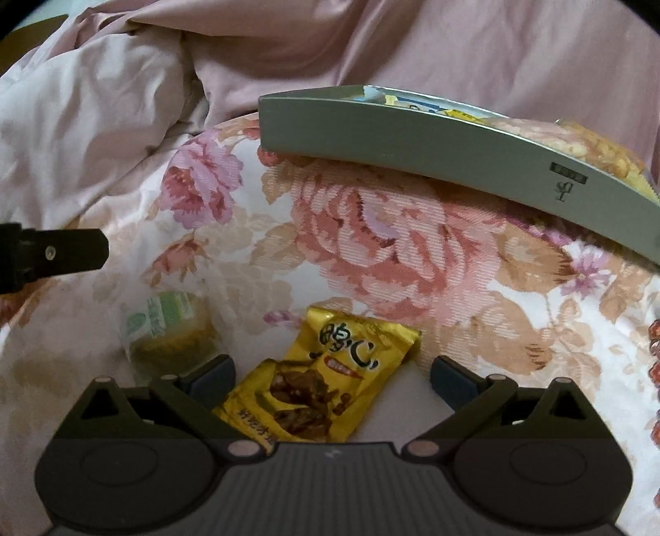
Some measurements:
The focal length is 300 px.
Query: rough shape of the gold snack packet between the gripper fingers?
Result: roughly rectangular, crumpled pouch
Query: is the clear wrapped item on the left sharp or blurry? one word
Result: Blurry
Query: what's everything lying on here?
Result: It's all on a white fabric with a pink and tan flower print.
Query: The yellow packet @ (326,379) from the floral bedding @ (413,264), distance, in millimetres? Tell me briefly.
Result: Close to 95mm.
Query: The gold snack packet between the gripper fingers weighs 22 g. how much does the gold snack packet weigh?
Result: 22 g
